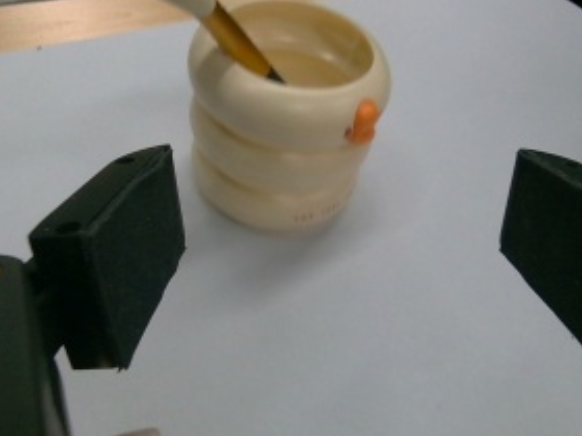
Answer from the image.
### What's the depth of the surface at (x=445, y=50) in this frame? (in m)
0.434 m

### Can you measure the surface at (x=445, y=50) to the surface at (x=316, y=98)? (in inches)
11.6 in

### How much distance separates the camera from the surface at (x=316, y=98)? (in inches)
7.9 in

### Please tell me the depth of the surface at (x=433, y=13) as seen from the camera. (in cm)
47.9 cm

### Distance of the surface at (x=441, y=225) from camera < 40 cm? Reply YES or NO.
YES

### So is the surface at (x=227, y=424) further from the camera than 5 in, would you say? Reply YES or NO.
YES

